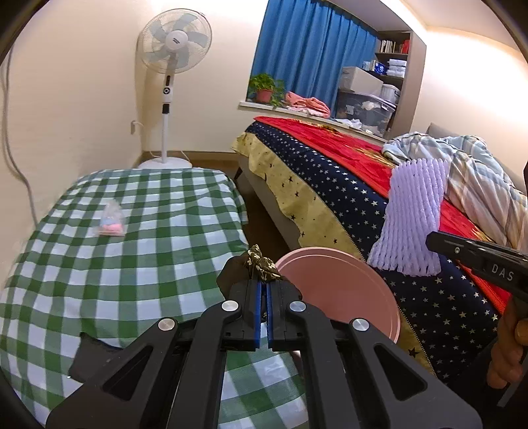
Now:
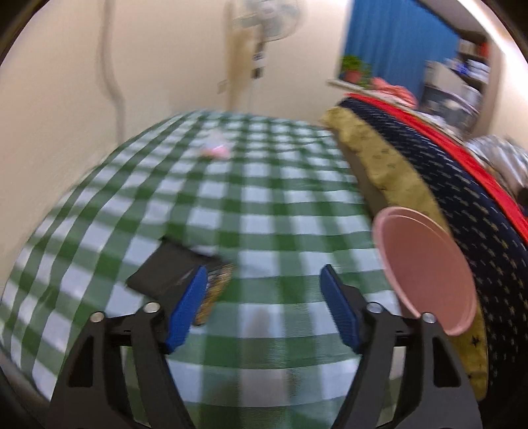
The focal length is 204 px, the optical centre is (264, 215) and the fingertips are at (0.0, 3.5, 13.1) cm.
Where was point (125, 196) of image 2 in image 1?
[46, 294]
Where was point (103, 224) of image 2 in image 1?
[37, 327]
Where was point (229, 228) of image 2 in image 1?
[127, 318]
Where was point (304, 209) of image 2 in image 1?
[187, 286]
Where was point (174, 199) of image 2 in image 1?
[82, 293]
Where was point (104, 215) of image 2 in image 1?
[36, 317]
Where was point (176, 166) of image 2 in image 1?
[81, 251]
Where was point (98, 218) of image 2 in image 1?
[32, 322]
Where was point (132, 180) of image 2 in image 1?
[48, 274]
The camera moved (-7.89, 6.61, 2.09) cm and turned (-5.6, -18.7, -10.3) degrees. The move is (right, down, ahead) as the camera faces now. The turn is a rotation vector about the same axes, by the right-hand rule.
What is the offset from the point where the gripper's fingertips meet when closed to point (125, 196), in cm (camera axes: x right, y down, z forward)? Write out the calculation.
In image 1: (46, 294)
Lens distortion: too large to triangulate
Estimated depth ≈ 22.7 cm
Right of the camera ≈ -18.6 cm
Down from the camera ≈ -2.6 cm
Offset = (right, down, depth) - fingertips = (-18.6, -2.6, 22.7) - (0.0, 3.5, 13.1) = (-18.6, -6.1, 9.6) cm
Between the fingers? no
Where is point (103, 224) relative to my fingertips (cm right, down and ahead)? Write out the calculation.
In image 1: (37, 327)
Lens distortion: too large to triangulate
Estimated depth ≈ 18.1 cm
Right of the camera ≈ -18.6 cm
Down from the camera ≈ 1.0 cm
Offset = (right, down, depth) - fingertips = (-18.6, 1.0, 18.1) - (0.0, 3.5, 13.1) = (-18.6, -2.5, 5.0) cm
Between the fingers? no
